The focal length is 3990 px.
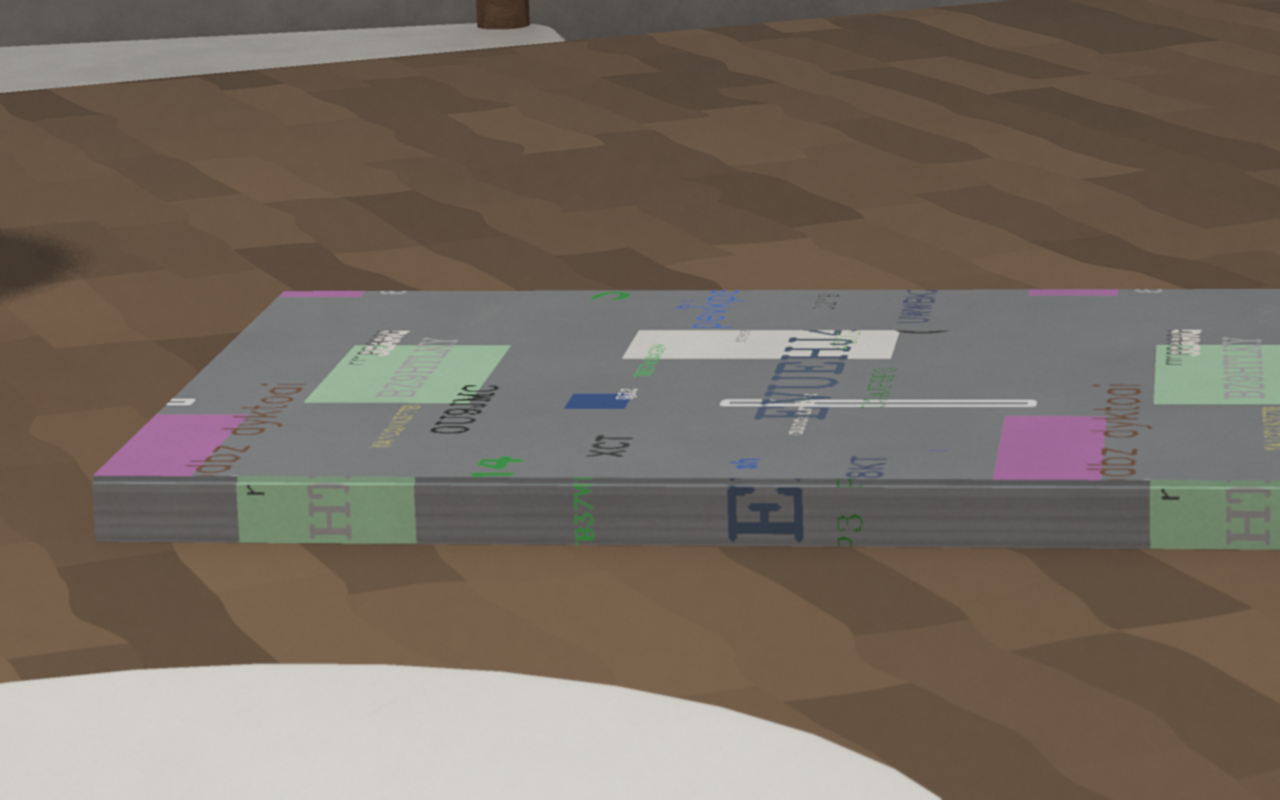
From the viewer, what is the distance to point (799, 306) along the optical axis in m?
0.698

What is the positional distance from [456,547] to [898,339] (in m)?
0.111

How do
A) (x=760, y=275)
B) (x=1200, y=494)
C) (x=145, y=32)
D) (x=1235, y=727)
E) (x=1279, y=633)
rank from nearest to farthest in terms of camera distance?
1. (x=1235, y=727)
2. (x=1279, y=633)
3. (x=1200, y=494)
4. (x=760, y=275)
5. (x=145, y=32)

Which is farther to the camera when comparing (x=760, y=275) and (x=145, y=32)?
(x=145, y=32)

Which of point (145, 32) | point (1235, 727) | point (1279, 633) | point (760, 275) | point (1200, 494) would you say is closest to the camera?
point (1235, 727)

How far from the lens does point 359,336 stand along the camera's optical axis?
0.686 m

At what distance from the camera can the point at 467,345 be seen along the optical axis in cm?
67.7

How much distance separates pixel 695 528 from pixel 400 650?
6.3cm

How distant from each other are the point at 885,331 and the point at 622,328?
46 mm

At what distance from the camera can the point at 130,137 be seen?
949mm

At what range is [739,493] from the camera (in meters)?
0.585

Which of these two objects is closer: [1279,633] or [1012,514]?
[1279,633]

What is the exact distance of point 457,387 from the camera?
64.7cm

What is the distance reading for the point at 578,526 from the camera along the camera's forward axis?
590 millimetres

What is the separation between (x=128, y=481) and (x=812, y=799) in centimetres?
19.3

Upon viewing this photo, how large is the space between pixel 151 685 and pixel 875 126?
0.478 metres

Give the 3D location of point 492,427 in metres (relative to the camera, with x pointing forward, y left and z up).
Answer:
(0.620, 0.023, -0.004)

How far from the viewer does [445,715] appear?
468 mm

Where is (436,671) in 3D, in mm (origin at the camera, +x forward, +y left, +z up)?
(477, 24, -32)

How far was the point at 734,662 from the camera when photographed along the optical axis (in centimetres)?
53.2

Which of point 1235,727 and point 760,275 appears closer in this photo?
point 1235,727

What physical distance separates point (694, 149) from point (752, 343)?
0.243 meters

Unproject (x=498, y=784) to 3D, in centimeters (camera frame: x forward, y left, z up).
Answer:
(45.4, 1.6, -4.4)
